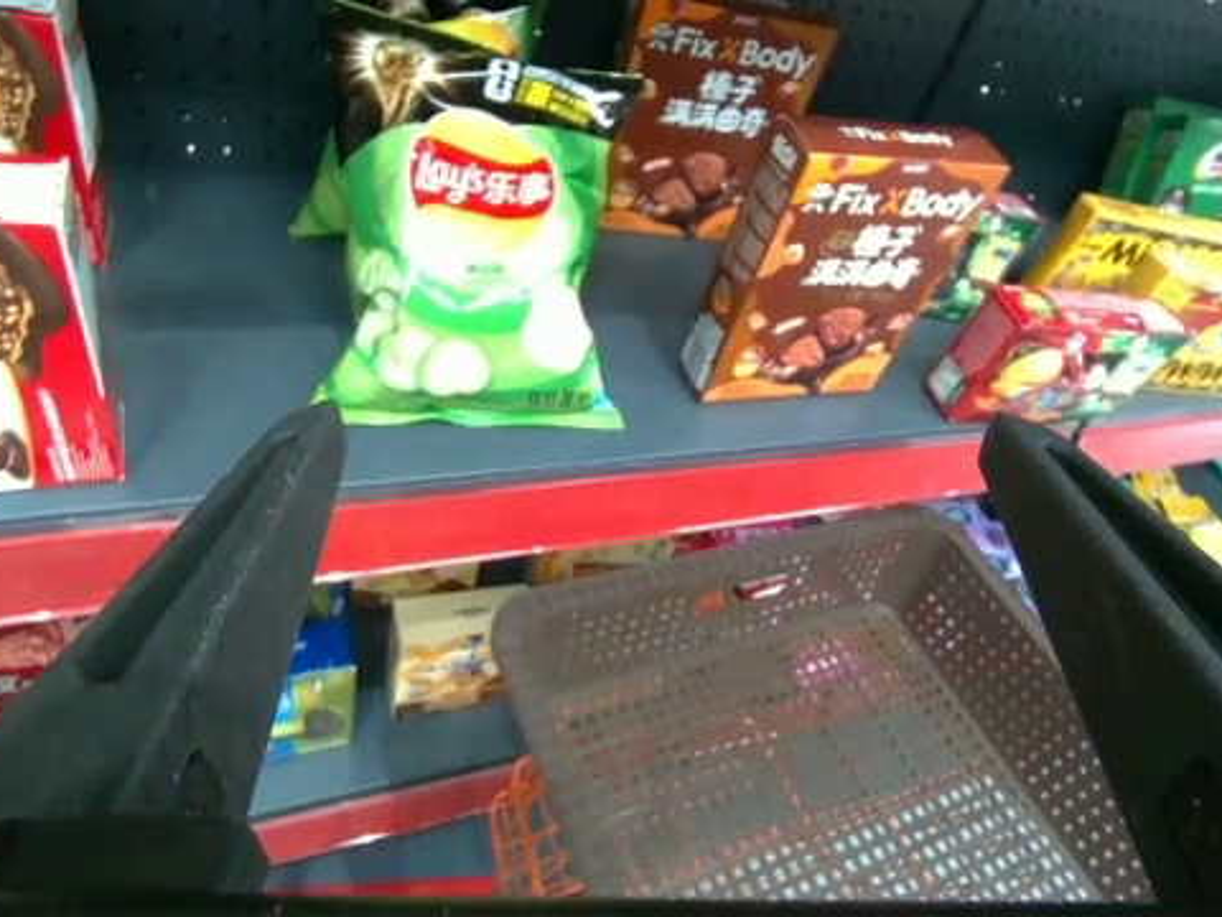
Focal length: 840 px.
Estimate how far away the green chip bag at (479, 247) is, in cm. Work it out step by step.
Actual size ≈ 19.2 cm
Edges: (471, 423), (488, 54)
Size in pixels = sqrt((488 - 471)^2 + (423 - 54)^2) = 369 px
Distance from the camera = focal length * actual size / size in pixels = 840 * 19.2 / 369 = 43.7 cm
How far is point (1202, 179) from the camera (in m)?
0.787
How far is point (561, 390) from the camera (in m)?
0.460
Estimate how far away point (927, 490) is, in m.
0.597
